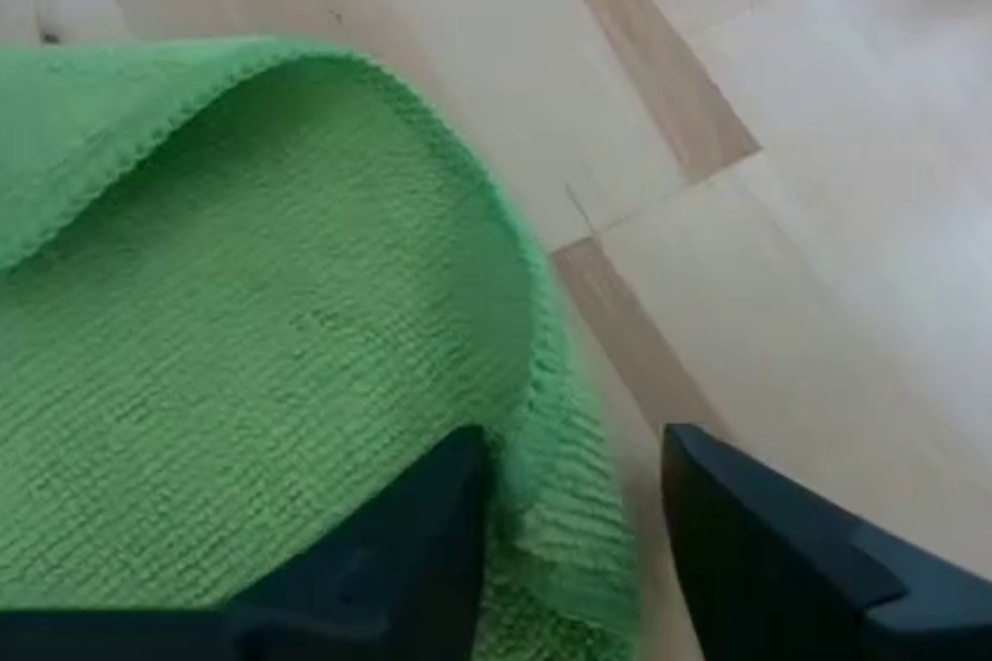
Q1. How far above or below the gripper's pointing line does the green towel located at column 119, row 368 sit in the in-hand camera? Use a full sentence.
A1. To line the gripper up with the green towel located at column 119, row 368 in its own frame, it must move 11 mm up.

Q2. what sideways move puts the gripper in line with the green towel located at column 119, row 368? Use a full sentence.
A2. The left/right displacement of the green towel located at column 119, row 368 relative to the tool tip is 68 mm to the left.

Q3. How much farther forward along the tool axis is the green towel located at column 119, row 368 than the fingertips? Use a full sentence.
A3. In the gripper's forward direction, the gap from the tips to the green towel located at column 119, row 368 measures 9 mm.

